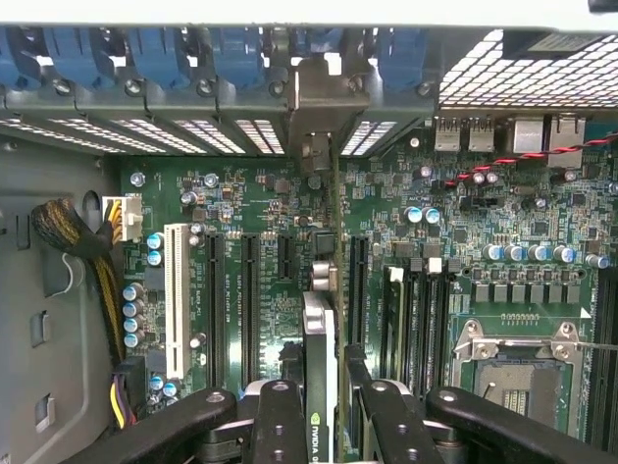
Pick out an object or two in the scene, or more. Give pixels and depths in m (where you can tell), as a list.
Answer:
- motherboard (260, 192): 0.220 m
- gpu (318, 325)

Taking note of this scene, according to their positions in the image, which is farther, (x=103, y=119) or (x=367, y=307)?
(x=367, y=307)

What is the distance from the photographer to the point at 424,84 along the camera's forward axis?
4.21 inches

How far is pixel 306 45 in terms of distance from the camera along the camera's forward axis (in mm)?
105

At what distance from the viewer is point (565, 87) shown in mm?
151

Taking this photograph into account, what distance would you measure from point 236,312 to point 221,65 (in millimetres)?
156

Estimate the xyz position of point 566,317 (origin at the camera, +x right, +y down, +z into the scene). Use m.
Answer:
(0.151, 0.050, 0.224)

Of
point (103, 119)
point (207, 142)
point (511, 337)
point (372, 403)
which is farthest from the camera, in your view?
point (511, 337)

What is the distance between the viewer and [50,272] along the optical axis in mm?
169

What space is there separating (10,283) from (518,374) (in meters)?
0.260

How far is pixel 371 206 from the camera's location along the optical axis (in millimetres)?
220

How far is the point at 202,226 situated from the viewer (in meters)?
0.217

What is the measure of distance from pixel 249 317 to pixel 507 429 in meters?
0.161

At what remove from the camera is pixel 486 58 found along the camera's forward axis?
12.3cm

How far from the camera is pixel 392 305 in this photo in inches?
8.30

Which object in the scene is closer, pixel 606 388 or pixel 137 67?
pixel 137 67

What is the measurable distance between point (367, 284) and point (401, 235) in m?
0.034

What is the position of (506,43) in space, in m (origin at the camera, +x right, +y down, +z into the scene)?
(0.046, -0.044, 0.090)
